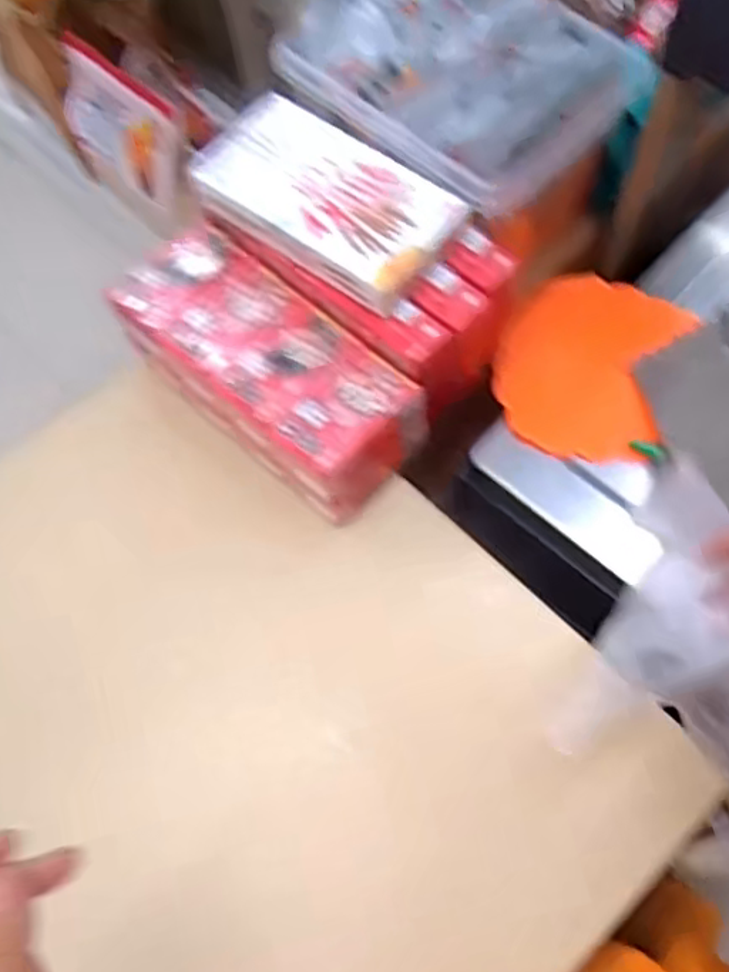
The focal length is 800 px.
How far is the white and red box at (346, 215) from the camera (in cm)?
49.3
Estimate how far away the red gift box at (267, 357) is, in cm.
52.5
